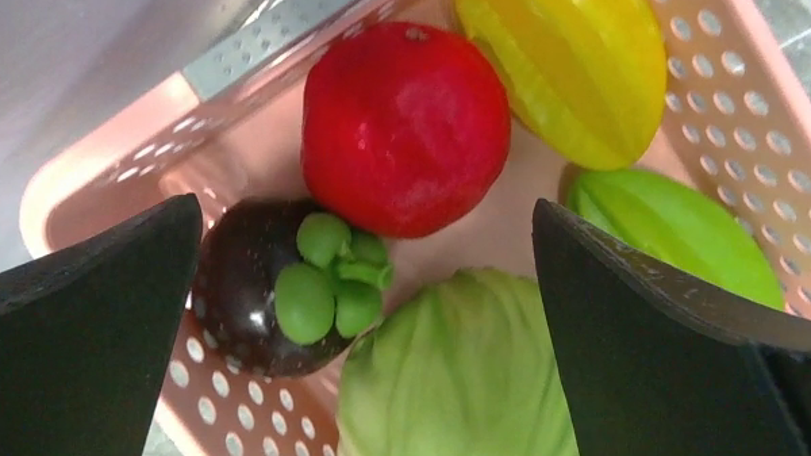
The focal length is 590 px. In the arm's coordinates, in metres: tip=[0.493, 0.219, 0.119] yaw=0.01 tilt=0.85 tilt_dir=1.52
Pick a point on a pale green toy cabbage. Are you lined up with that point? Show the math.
Pale green toy cabbage: pixel (452, 399)
Spot straight below the gripper: (361, 194)
Error right in the picture ≈ 0.027 m
Error up in the picture ≈ -0.058 m
Picture right, in the arm's axes = (cos(yaw), sin(yaw)) = (cos(0.01), sin(0.01)) = (1.000, 0.010)
Picture up, in the arm's axes = (-sin(yaw), cos(yaw)) = (-0.010, 1.000)
Move = error right * picture right + error up * picture up = 0.027 * (1.000, 0.010) + (-0.058) * (-0.010, 1.000) = (0.028, -0.058) m
Goal = tip + move = (0.493, 0.219) + (0.028, -0.058) = (0.521, 0.161) m
Distance to move = sqrt(0.028^2 + (-0.058)^2) = 0.064 m
Lined up (within 0.02 m)? 0.064 >= 0.02, so no
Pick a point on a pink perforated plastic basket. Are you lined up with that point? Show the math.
Pink perforated plastic basket: pixel (806, 226)
Spot straight below the gripper: (361, 194)
Error right in the picture ≈ 0.150 m
Error up in the picture ≈ -0.010 m
Picture right, in the arm's axes = (cos(yaw), sin(yaw)) = (cos(0.01), sin(0.01)) = (1.000, 0.010)
Picture up, in the arm's axes = (-sin(yaw), cos(yaw)) = (-0.010, 1.000)
Move = error right * picture right + error up * picture up = 0.150 * (1.000, 0.010) + (-0.010) * (-0.010, 1.000) = (0.150, -0.009) m
Goal = tip + move = (0.493, 0.219) + (0.150, -0.009) = (0.643, 0.210) m
Distance to move = sqrt(0.150^2 + (-0.009)^2) = 0.150 m
Lined up (within 0.02 m)? 0.150 >= 0.02, so no
